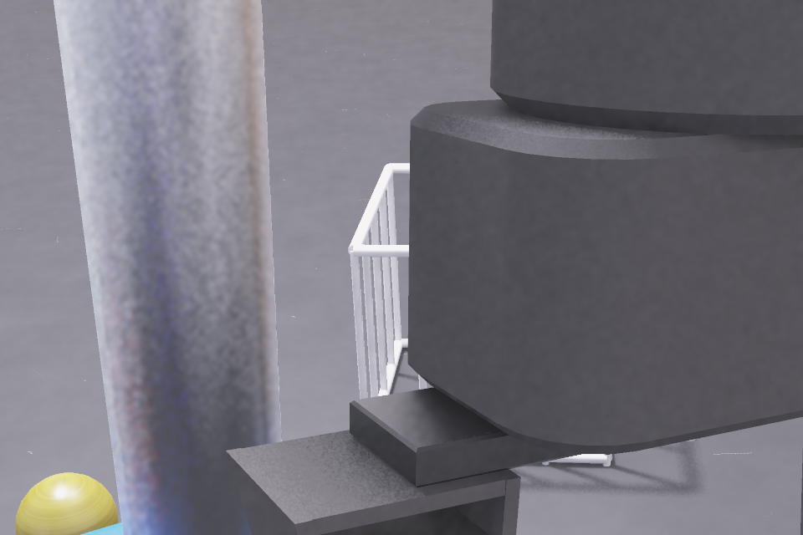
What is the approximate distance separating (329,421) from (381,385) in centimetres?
5.6

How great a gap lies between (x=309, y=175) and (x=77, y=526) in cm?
86.8

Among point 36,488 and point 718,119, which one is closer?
point 718,119

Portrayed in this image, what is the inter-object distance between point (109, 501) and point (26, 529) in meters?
0.055

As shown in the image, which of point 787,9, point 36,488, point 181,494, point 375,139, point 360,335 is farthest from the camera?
point 375,139

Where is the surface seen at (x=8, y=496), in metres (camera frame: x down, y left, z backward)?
(0.172, 0.294, -0.913)

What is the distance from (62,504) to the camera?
79.0 centimetres

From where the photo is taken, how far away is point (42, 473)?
3.091 ft

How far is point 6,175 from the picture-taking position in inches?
65.44

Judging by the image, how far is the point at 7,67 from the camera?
229.9 cm

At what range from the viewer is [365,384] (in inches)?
35.94

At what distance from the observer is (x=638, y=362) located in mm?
163

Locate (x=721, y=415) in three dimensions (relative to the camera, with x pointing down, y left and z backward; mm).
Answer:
(21, -45, -171)

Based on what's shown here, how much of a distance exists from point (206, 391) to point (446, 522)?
252mm

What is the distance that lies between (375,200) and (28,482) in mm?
345

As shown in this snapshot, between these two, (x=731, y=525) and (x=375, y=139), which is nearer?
(x=731, y=525)

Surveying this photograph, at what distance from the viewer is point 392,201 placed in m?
1.057

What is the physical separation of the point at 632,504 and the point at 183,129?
0.581 meters

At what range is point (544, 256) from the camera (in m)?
0.161

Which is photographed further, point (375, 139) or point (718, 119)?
point (375, 139)

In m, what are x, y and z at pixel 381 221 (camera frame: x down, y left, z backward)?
(-0.039, 0.016, -1.013)

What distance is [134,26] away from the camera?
359 millimetres

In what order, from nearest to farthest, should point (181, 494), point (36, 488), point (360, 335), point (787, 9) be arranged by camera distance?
point (787, 9) → point (181, 494) → point (36, 488) → point (360, 335)
